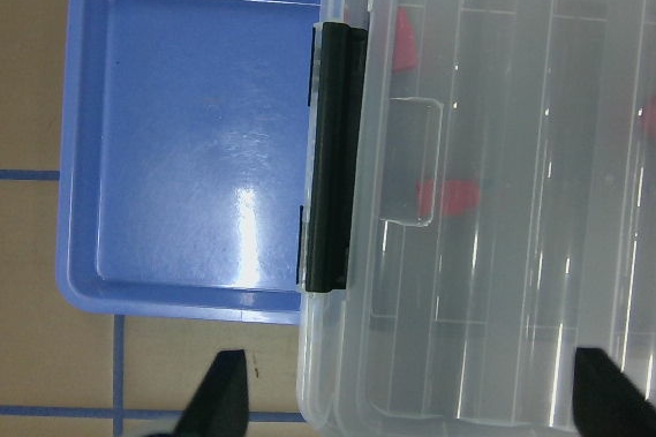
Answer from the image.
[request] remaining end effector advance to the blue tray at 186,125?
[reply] Around 368 millimetres to go.
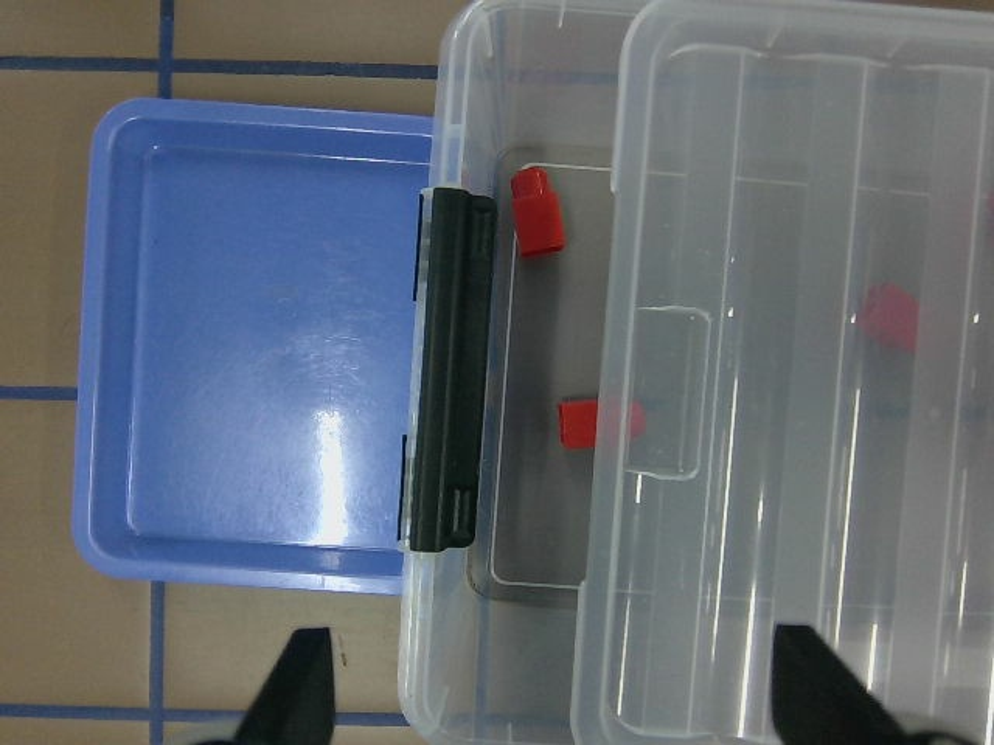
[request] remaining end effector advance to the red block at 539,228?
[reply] Around 343 millimetres to go.
